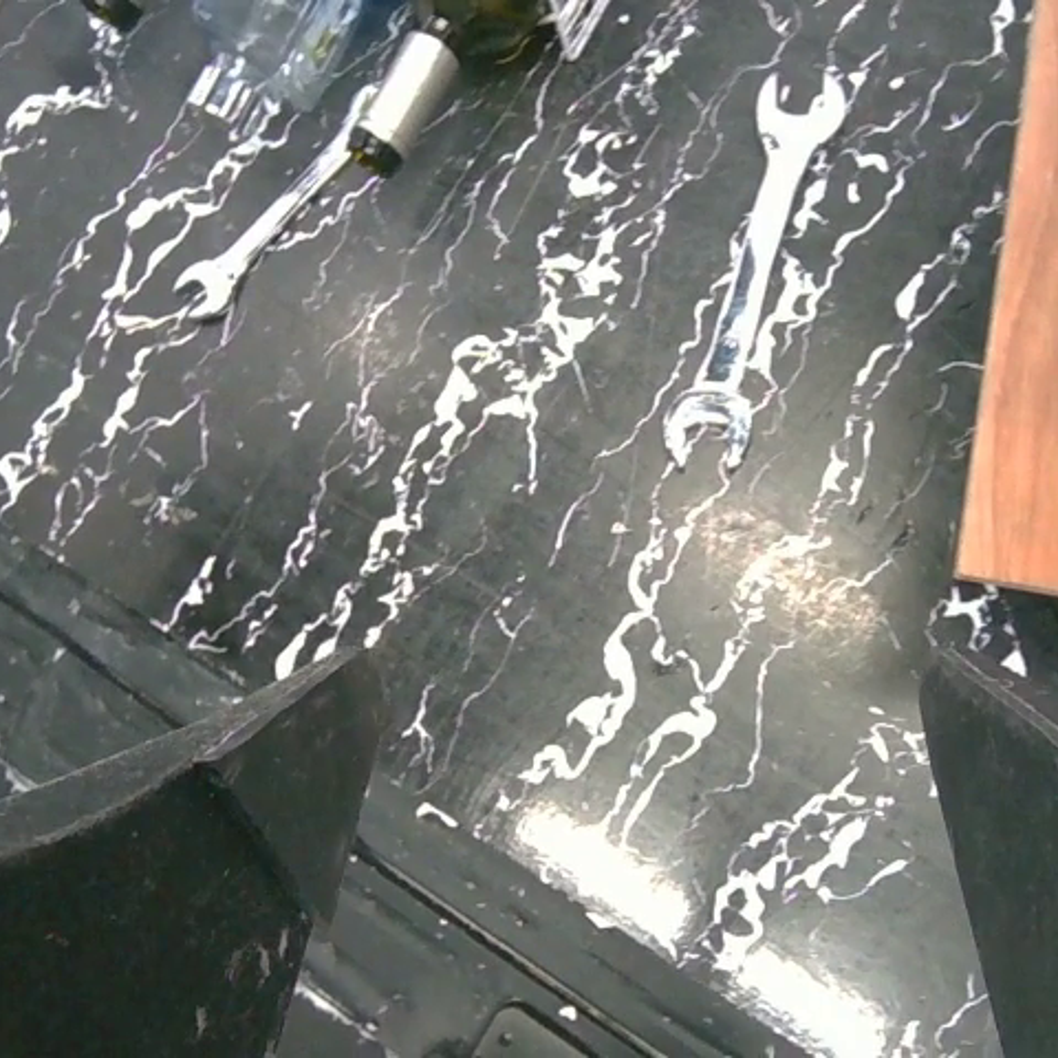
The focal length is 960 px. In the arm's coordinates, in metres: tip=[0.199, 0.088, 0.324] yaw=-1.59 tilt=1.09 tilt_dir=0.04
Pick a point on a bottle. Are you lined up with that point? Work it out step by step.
Bottle: at (450, 45)
Going straight down, the gripper lands at: (725, 716)
Gap right in the picture ~ -0.128 m
Gap up in the picture ~ 0.336 m
Picture right, in the arm's axes = (cos(yaw), sin(yaw)) = (cos(-1.59), sin(-1.59)) = (-0.019, -1.000)
Picture up, in the arm's axes = (-sin(yaw), cos(yaw)) = (1.000, -0.019)
Move = gap right * picture right + gap up * picture up = -0.128 * (-0.019, -1.000) + 0.336 * (1.000, -0.019) = (0.338, 0.122) m
Goal = tip + move = (0.199, 0.088) + (0.338, 0.122) = (0.537, 0.210) m
Distance to move = sqrt(0.338**2 + 0.122**2) = 0.359 m
Lined up (within 0.02 m)? 0.359 >= 0.02, so no
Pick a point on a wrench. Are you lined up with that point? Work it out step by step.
Wrench: at (710, 406)
Going straight down, the gripper lands at: (725, 716)
Gap right in the picture ~ -0.003 m
Gap up in the picture ~ 0.154 m
Picture right, in the arm's axes = (cos(yaw), sin(yaw)) = (cos(-1.59), sin(-1.59)) = (-0.019, -1.000)
Picture up, in the arm's axes = (-sin(yaw), cos(yaw)) = (1.000, -0.019)
Move = gap right * picture right + gap up * picture up = -0.003 * (-0.019, -1.000) + 0.154 * (1.000, -0.019) = (0.154, 0.000) m
Goal = tip + move = (0.199, 0.088) + (0.154, 0.000) = (0.353, 0.088) m
Distance to move = sqrt(0.154**2 + 0.000**2) = 0.154 m
Lined up (within 0.02 m)? 0.154 >= 0.02, so no
